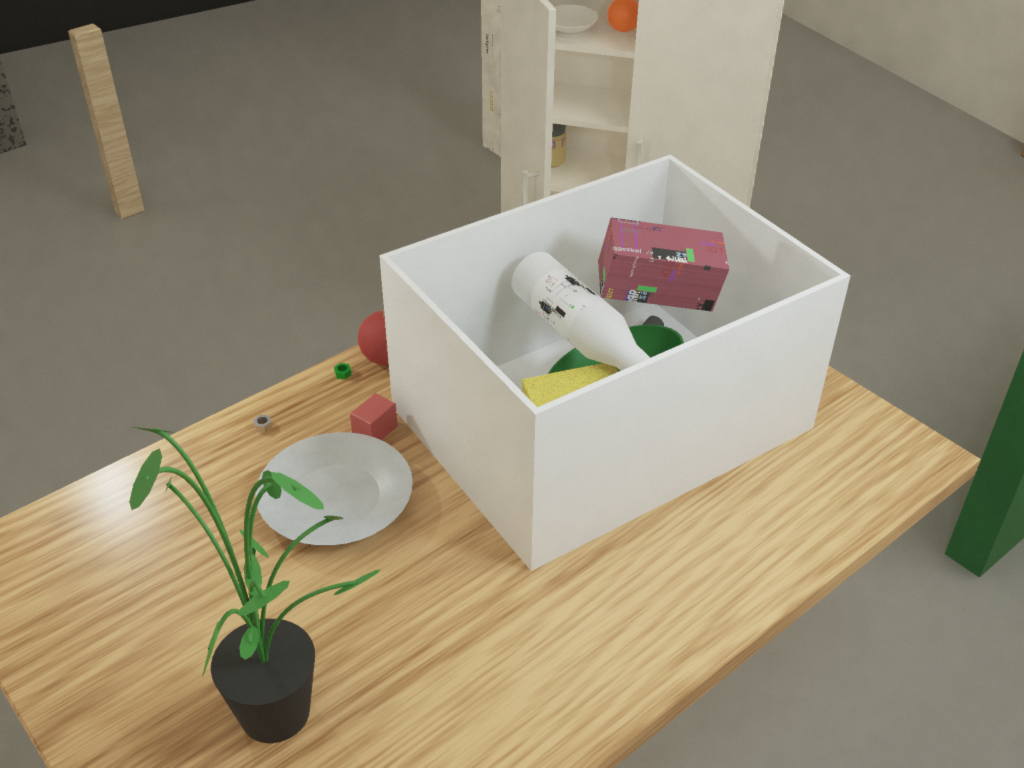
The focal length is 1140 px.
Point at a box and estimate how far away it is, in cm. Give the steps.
Location: (662, 264)
Opposite edges: (599, 256), (727, 273)
Apparent size = sqrt((727 - 599)^2 + (273 - 256)^2) = 129 px
Real size ≈ 13.9 cm
Distance from the camera = focal length * real size / apparent size = 1140 * 13.9 / 129 = 122.8 cm
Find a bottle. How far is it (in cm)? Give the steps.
Location: (576, 311)
Opposite edges: (562, 335), (598, 295)
Apparent size = sqrt((598 - 562)^2 + (335 - 295)^2) = 54 px
Real size ≈ 5.9 cm
Distance from the camera = focal length * real size / apparent size = 1140 * 5.9 / 54 = 124.6 cm
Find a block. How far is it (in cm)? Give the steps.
Location: (374, 417)
Opposite edges: (357, 433), (393, 403)
Apparent size = sqrt((393 - 357)^2 + (433 - 403)^2) = 47 px
Real size ≈ 5.4 cm
Distance from the camera = focal length * real size / apparent size = 1140 * 5.4 / 47 = 131.0 cm
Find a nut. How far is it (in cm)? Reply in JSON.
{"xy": [262, 426], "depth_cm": 132.9}
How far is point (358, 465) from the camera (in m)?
1.288
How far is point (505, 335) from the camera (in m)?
1.400
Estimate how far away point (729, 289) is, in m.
1.377
